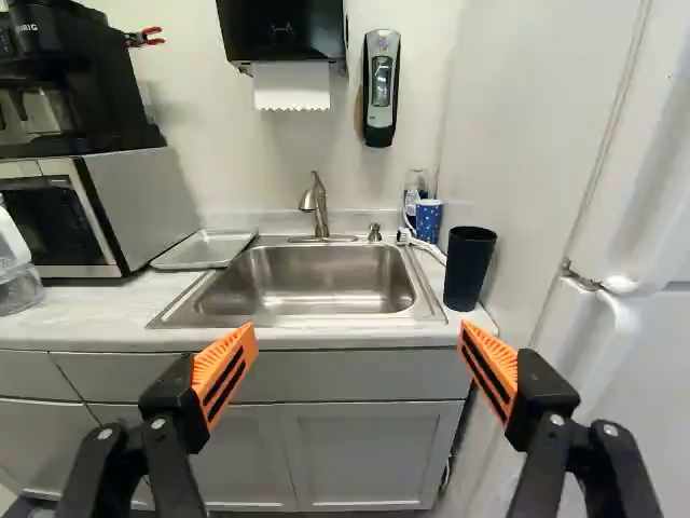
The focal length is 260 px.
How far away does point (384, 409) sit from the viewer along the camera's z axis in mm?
615

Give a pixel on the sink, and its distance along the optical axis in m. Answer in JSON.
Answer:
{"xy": [307, 322], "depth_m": 0.532}

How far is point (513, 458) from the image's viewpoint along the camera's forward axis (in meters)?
0.466

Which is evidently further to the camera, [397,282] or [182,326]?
[397,282]

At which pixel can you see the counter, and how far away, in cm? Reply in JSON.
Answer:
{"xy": [97, 315], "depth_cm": 55.7}

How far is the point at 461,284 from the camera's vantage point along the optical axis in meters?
0.529

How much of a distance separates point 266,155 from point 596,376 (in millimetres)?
1003

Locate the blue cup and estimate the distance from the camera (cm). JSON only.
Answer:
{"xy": [427, 220], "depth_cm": 82.8}

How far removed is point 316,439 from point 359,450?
0.392 ft

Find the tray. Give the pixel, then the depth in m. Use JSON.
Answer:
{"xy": [205, 250], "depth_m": 0.844}

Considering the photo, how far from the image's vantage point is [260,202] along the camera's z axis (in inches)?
38.23

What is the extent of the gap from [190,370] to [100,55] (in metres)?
0.912

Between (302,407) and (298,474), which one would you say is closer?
(302,407)

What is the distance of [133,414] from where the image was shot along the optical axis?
1.960ft

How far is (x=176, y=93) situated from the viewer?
31.24 inches

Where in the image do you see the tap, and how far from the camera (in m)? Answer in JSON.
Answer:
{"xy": [315, 205], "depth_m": 0.692}

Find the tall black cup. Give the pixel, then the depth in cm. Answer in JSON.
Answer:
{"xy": [470, 269], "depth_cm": 50.6}

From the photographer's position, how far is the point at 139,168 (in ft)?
2.276

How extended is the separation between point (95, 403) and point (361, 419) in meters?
0.627

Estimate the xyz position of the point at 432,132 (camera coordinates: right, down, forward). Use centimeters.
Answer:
(26.3, -46.7, 86.6)

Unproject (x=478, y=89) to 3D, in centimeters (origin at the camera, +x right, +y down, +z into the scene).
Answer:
(28.3, -41.7, 58.3)

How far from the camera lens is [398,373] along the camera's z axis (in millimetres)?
558
